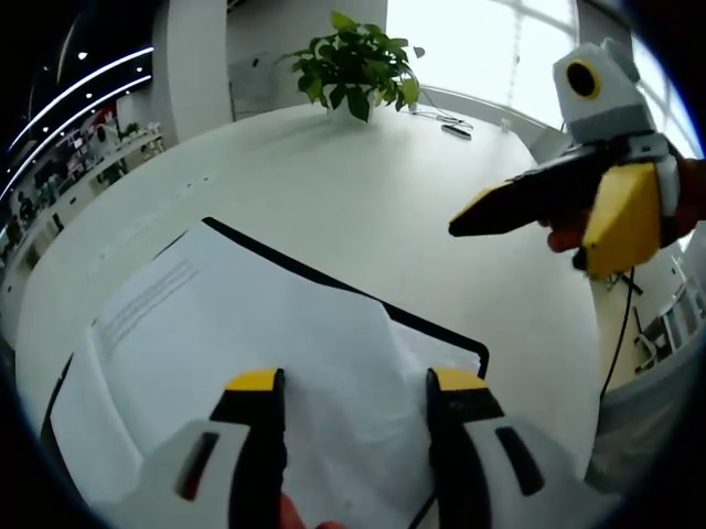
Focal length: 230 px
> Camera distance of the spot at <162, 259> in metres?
0.180
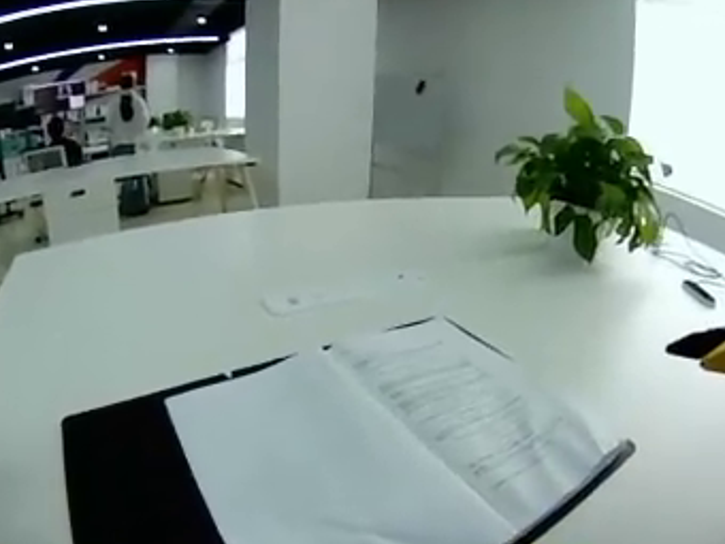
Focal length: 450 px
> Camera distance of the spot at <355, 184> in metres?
3.287
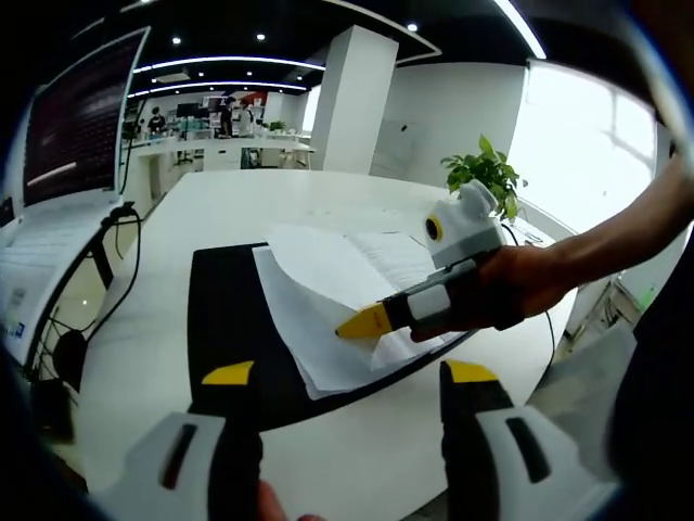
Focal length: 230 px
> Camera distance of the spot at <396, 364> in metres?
0.236
